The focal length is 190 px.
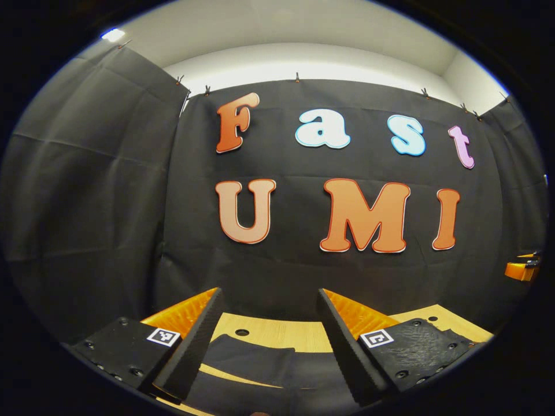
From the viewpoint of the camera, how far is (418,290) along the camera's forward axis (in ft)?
2.18

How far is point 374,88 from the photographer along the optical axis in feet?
2.37

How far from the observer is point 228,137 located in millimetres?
936

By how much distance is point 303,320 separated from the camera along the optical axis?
0.76 metres

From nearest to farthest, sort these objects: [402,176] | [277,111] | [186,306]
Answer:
[186,306]
[402,176]
[277,111]

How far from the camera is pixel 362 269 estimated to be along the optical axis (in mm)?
700

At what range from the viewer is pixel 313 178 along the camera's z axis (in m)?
0.76

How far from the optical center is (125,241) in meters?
0.64

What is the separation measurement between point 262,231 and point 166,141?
939 mm

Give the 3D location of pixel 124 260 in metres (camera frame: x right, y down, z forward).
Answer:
(-0.695, 0.266, 0.593)

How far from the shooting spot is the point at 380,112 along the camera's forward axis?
0.72 metres

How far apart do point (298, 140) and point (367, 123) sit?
0.36 m

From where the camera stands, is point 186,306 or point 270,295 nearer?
point 186,306

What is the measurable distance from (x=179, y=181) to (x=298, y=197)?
677 millimetres

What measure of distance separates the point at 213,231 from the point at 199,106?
96.0cm

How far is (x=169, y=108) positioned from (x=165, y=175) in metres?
0.60

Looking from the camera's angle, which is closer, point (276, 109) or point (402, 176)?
point (402, 176)

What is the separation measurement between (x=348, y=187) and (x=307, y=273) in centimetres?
44.9

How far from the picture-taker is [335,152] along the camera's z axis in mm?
758

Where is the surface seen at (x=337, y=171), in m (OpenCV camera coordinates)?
(0.257, -0.179, 0.751)

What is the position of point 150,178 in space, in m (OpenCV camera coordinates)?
(-0.723, -0.196, 0.869)

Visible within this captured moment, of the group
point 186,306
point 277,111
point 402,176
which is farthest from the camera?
point 277,111

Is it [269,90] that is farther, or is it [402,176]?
[269,90]
